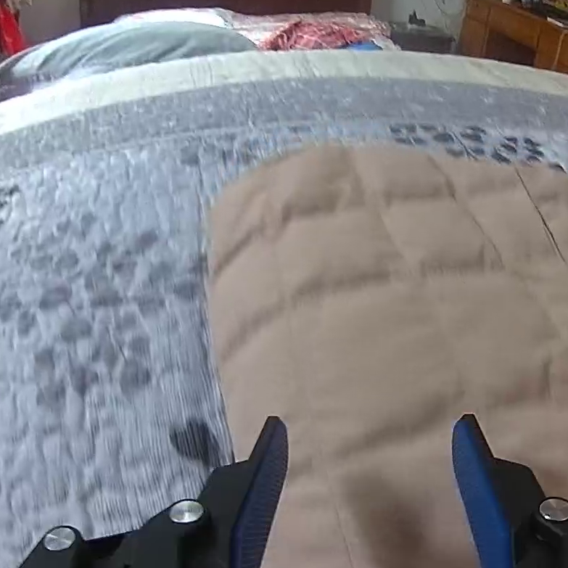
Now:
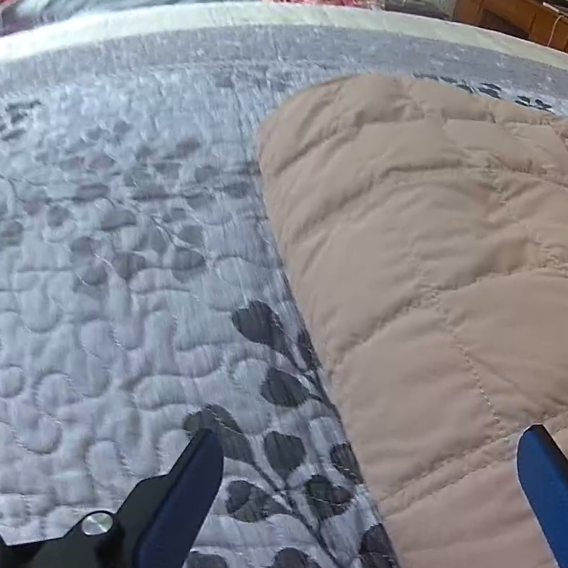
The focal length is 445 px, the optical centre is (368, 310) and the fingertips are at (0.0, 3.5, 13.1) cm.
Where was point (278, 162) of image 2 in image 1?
[215, 264]
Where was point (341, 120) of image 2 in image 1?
[271, 213]
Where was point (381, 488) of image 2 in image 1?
out of view
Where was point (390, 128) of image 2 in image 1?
[317, 226]
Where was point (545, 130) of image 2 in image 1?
[516, 195]
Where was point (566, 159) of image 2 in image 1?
[536, 233]
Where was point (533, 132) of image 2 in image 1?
[498, 203]
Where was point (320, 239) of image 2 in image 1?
[241, 362]
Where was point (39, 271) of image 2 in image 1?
[9, 382]
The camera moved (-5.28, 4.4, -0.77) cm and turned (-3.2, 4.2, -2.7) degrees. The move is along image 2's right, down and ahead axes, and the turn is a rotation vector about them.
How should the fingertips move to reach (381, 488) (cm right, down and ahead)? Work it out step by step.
Match in image 1: out of view, so can't triangulate
Depth by eye ≈ 14.0 cm
Right of the camera ≈ 0.4 cm
Down from the camera ≈ 6.0 cm
From the fingertips = (right, down, depth) − fingertips = (0.4, 6.0, 14.0) − (0.0, 3.5, 13.1) = (0.4, 2.5, 0.9) cm
Is that point where the fingertips would close? no
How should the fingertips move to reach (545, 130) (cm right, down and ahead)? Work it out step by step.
Match in image 1: (516, 195)
Lens distortion: too large to triangulate
Depth by eye ≈ 25.4 cm
Right of the camera ≈ 11.5 cm
Down from the camera ≈ -11.6 cm
From the fingertips = (right, down, depth) − fingertips = (11.5, -11.6, 25.4) − (0.0, 3.5, 13.1) = (11.5, -15.1, 12.3) cm
Is that point where the fingertips would close? no
